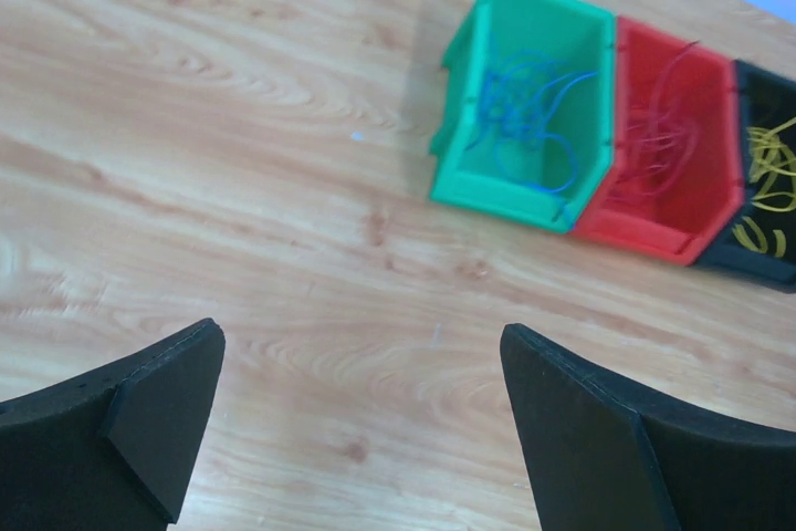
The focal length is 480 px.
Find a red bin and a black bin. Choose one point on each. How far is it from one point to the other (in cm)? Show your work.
Red bin: at (668, 199), depth ~ 43.3 cm
Black bin: at (778, 99), depth ~ 43.6 cm
Offset across the image ~ 14.1 cm
Depth offset = 43.6 - 43.3 = 0.3 cm
Distance = sqrt(offset across the image**2 + depth offset**2) = sqrt(14.1**2 + 0.3**2) = 14.1 cm
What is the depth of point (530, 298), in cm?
39.8
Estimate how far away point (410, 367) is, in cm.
36.1
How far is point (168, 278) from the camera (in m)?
0.34
